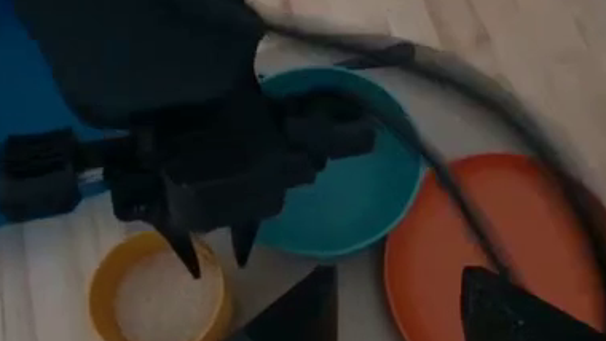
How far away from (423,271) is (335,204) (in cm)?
8.8

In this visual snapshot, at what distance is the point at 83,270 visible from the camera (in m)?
0.414

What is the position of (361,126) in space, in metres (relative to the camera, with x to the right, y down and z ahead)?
(0.031, -0.023, 0.271)

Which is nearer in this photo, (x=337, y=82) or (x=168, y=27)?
(x=168, y=27)

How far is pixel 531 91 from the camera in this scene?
470 millimetres

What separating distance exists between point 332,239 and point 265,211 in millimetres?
177

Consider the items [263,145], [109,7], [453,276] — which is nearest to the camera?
[109,7]

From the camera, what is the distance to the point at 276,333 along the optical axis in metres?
0.074

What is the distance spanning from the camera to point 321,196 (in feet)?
1.370

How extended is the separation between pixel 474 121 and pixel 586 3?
7.62 inches

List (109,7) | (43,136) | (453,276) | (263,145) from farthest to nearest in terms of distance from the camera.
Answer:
(453,276) → (43,136) → (263,145) → (109,7)

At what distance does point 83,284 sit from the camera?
0.409m

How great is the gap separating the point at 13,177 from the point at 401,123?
264 millimetres

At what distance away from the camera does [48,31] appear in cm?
14.8

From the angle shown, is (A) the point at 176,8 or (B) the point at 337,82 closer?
(A) the point at 176,8

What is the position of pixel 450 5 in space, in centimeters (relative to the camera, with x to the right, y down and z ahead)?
(14.8, -16.4, 51.1)

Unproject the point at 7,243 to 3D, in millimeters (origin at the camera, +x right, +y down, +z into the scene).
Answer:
(-228, 57, 424)

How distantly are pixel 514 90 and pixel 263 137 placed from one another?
34.6cm

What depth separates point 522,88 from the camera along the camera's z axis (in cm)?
47.2

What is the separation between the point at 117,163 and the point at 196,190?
72mm

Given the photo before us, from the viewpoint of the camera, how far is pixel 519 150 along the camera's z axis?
17.53 inches

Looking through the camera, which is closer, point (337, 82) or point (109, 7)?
point (109, 7)

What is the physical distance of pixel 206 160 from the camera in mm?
201
